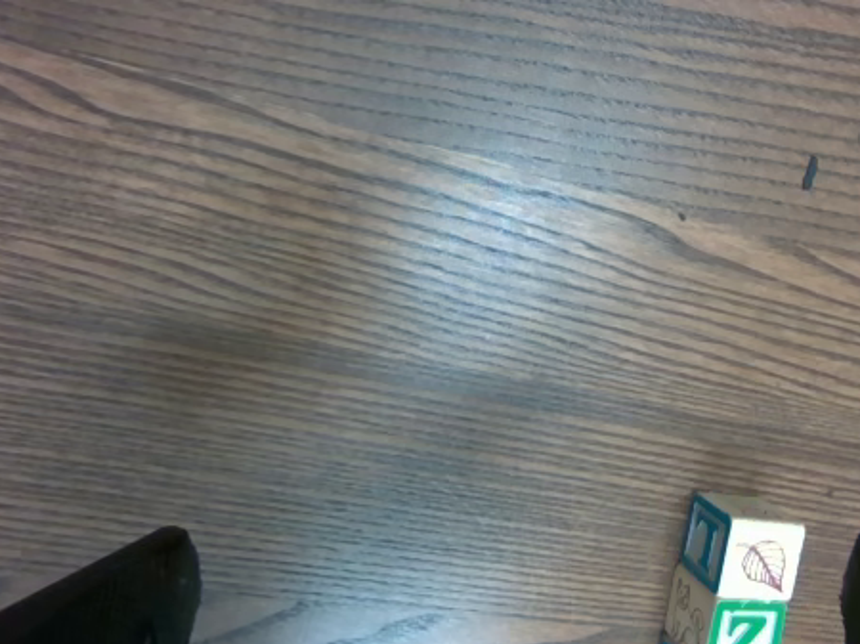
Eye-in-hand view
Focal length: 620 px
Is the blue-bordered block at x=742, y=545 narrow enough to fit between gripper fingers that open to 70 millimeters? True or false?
True
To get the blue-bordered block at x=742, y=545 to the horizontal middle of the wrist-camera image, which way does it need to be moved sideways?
Left
